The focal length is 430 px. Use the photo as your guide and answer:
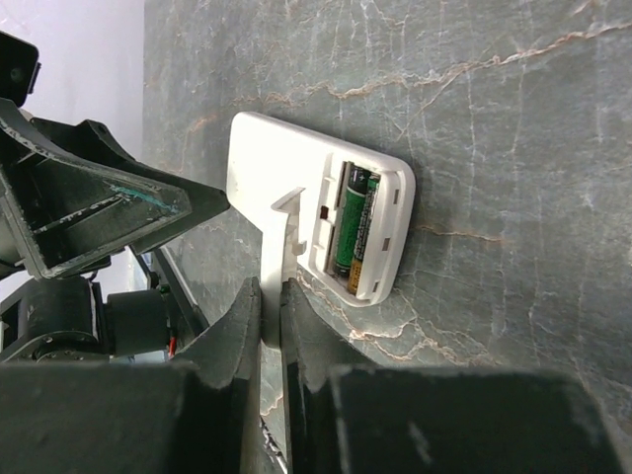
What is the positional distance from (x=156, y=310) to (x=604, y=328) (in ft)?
1.22

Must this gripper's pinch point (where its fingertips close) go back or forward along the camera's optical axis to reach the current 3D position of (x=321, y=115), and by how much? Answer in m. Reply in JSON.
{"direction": "forward", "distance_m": 0.043}

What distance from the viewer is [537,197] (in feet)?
0.37

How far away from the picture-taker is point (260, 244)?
0.837 ft

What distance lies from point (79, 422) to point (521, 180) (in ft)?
0.38

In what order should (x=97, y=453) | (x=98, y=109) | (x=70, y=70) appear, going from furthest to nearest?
(x=98, y=109)
(x=70, y=70)
(x=97, y=453)

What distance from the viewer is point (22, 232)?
0.674 feet

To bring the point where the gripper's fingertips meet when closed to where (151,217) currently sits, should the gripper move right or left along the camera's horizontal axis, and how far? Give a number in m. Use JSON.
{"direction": "left", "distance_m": 0.069}

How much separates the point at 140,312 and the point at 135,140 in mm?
344

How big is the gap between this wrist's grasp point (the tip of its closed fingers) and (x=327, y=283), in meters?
0.03

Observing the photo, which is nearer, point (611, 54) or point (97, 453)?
point (97, 453)

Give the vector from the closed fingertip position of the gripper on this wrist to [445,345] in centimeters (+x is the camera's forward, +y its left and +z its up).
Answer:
(-0.8, -5.6, -1.7)

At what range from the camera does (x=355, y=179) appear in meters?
0.15

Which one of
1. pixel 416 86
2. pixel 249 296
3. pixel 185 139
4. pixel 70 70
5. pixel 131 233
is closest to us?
pixel 249 296

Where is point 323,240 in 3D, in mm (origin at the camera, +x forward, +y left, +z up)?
(169, -2, -1)

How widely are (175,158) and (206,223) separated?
11.2 centimetres

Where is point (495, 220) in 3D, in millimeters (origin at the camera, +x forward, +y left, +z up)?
(123, -49, 5)

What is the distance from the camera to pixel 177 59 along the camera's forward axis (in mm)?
386

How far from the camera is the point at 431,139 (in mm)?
140

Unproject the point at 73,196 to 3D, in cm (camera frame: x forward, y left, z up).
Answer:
(21.4, 12.8, 2.2)

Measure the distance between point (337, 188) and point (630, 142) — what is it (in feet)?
0.28

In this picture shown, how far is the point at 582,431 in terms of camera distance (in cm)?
3.4

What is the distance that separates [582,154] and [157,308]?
1.230 feet

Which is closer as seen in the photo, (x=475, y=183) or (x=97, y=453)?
(x=97, y=453)

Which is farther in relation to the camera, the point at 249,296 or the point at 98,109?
the point at 98,109

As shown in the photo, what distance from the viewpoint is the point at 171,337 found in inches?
15.71

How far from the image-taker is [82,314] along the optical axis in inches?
13.74
